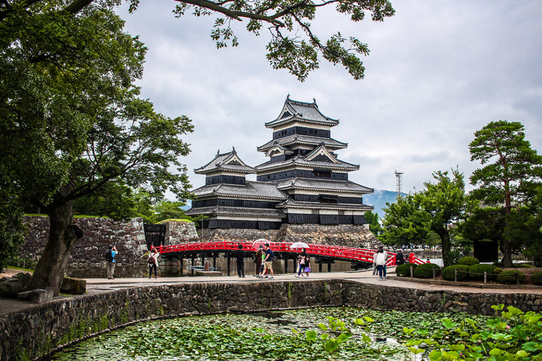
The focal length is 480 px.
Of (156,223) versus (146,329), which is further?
(156,223)

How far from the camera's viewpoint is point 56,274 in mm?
12508

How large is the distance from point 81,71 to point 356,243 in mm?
43113

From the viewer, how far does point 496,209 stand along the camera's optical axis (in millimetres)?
23125

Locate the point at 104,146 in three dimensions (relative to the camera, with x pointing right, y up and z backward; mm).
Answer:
(-5161, 1067, -14938)

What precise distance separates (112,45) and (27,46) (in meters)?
1.78

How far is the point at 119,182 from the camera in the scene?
16000mm

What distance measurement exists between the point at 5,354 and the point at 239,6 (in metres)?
8.90

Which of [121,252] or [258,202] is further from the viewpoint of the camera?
[258,202]

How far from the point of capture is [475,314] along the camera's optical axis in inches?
610

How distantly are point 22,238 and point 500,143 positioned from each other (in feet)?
66.1

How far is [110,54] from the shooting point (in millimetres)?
10789

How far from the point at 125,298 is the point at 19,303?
3.91 metres

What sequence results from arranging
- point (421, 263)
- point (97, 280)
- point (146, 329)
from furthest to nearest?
point (421, 263)
point (97, 280)
point (146, 329)

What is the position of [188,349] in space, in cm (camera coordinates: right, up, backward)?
(-193, -393, -1121)

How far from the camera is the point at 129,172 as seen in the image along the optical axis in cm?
1524

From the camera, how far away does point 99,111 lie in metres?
13.9

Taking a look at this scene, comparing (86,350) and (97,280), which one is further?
(97,280)

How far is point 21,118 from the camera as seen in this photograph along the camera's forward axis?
9.50 metres

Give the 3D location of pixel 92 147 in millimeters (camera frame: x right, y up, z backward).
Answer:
(-5415, 998, -14648)

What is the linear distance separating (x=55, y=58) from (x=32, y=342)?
5.96m

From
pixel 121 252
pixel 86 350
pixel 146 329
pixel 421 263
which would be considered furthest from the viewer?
pixel 121 252

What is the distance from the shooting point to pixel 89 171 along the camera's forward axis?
50.2 feet
